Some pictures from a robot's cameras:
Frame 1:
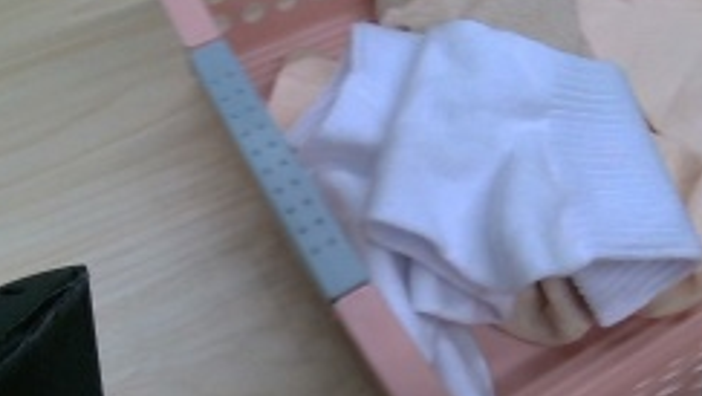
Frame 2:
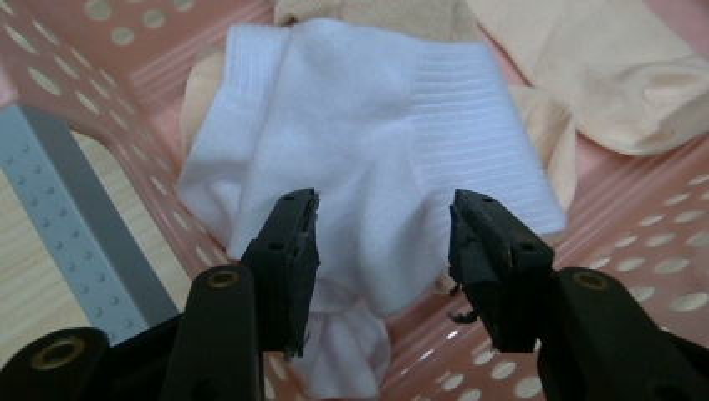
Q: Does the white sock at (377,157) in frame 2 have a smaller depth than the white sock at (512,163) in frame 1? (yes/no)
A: Yes
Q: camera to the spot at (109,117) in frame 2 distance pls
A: About 5.0 inches
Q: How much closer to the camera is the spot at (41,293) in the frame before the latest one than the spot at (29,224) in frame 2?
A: 3.4 inches
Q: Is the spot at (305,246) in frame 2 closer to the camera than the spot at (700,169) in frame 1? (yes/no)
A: Yes
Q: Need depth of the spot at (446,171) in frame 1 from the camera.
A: About 7.5 inches
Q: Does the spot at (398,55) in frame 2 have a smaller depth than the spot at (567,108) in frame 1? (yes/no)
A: Yes
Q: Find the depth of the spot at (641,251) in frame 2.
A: About 5.3 inches
